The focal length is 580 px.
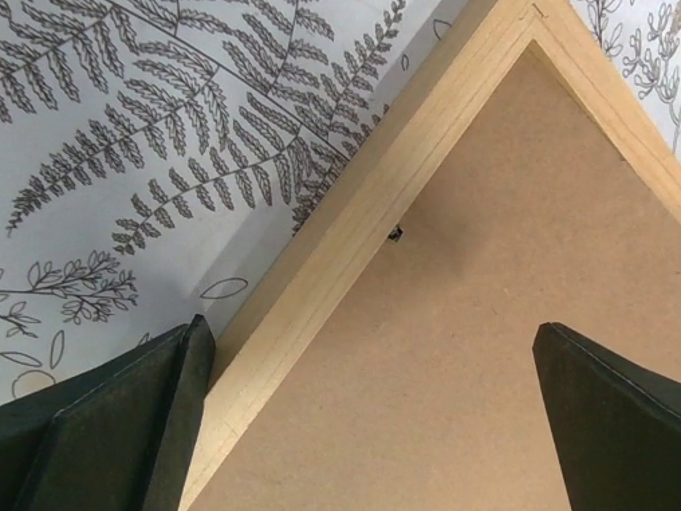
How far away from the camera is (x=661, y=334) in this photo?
23.4 centimetres

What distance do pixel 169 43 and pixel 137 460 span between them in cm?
8.6

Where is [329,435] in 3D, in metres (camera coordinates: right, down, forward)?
(-0.003, 0.055, 0.178)

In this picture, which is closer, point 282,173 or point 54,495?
point 54,495

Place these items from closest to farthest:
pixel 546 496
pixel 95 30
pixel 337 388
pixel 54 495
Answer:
pixel 54 495 < pixel 95 30 < pixel 337 388 < pixel 546 496

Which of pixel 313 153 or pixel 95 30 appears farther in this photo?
pixel 313 153

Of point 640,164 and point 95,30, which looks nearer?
point 95,30

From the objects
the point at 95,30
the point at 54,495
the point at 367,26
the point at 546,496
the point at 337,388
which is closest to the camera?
the point at 54,495

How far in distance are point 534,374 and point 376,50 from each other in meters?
0.131

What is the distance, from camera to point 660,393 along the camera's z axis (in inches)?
3.56

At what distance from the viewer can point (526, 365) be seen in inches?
8.15

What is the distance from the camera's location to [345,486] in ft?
0.613

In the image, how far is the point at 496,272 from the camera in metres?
0.188

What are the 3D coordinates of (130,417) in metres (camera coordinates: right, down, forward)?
(-0.037, 0.029, 0.105)

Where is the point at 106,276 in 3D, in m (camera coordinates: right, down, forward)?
(-0.054, 0.005, 0.138)

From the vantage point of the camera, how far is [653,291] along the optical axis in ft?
0.738

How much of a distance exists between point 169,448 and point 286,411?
4.9cm

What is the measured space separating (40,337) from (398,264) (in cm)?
9.4

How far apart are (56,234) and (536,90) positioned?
13.7cm

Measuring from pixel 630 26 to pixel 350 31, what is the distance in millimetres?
110

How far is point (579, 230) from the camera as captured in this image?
19.9 cm

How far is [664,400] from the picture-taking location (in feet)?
0.287

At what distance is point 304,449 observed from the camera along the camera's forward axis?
0.175 metres
